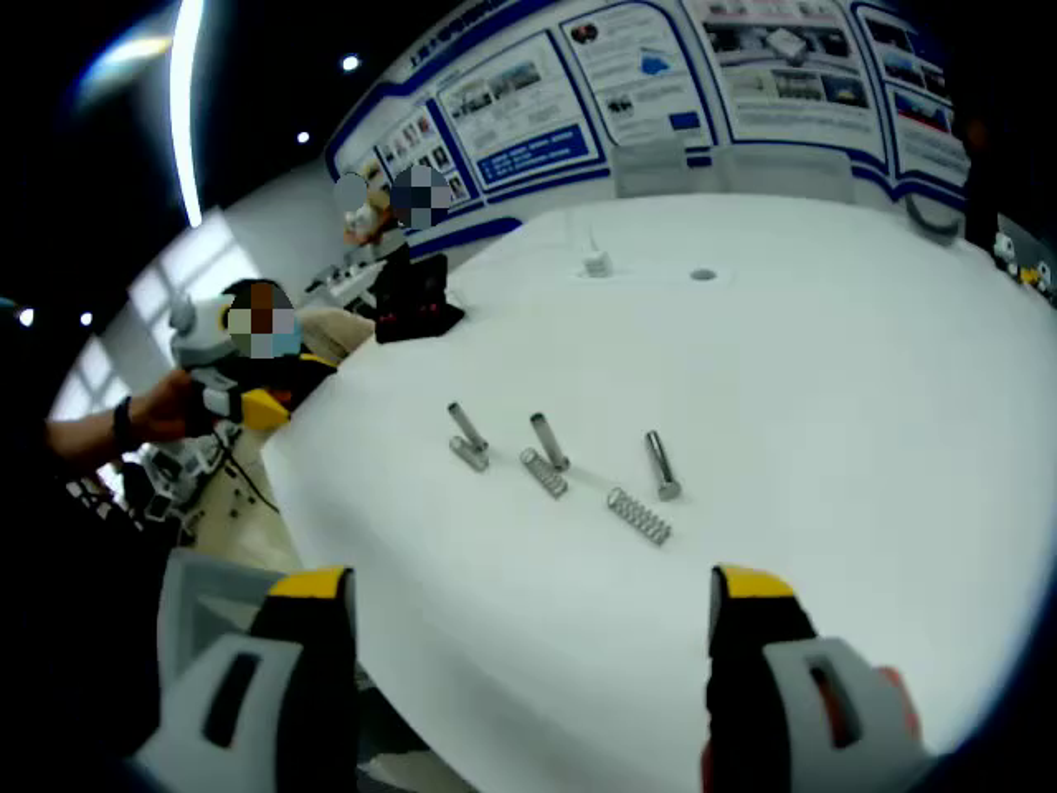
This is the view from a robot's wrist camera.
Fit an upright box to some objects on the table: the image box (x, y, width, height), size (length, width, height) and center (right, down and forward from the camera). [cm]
metal pin: [646, 431, 34, 70]; [5.7, 1.5, 1.5]; [9.8, 5.0, 23.9] cm

